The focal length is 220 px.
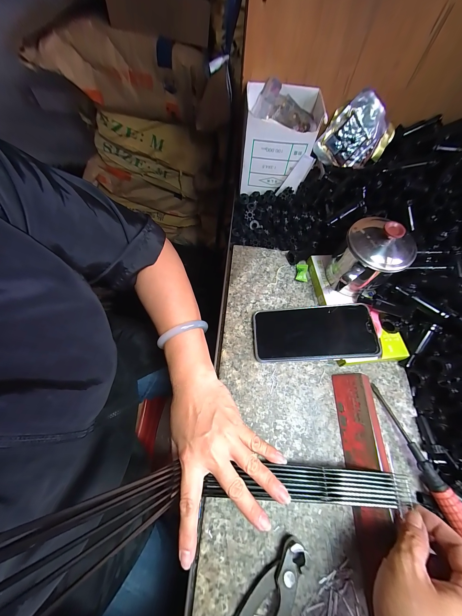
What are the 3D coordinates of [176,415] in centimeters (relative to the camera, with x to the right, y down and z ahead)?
(-6.1, 12.1, 24.4)

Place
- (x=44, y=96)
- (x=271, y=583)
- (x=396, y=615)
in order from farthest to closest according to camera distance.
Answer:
1. (x=44, y=96)
2. (x=271, y=583)
3. (x=396, y=615)

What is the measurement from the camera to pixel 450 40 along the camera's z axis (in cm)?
31.1

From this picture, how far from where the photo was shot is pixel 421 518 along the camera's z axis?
0.205m

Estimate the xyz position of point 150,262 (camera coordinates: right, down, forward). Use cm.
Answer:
(-10.4, -5.9, 28.1)

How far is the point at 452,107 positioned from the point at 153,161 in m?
0.948

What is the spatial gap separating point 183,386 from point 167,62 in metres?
0.918

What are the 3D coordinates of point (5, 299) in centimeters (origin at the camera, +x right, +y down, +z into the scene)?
(-17.1, -0.6, 16.4)

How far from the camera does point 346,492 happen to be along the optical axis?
22.1 centimetres

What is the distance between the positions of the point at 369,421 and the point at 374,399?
0.154ft

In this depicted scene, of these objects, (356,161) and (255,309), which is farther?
(356,161)

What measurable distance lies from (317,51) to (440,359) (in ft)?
1.630

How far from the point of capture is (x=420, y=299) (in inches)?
11.27

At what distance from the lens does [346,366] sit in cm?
30.0

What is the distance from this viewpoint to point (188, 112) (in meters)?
0.702

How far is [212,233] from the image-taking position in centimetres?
122.8

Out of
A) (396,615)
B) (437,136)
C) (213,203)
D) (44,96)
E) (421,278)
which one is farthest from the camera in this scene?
(44,96)

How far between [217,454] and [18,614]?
0.592 feet

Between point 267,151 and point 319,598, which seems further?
point 267,151

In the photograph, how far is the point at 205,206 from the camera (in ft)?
3.690

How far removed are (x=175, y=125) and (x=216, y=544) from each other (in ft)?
3.485

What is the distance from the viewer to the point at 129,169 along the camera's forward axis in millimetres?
1001

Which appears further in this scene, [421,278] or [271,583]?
[421,278]
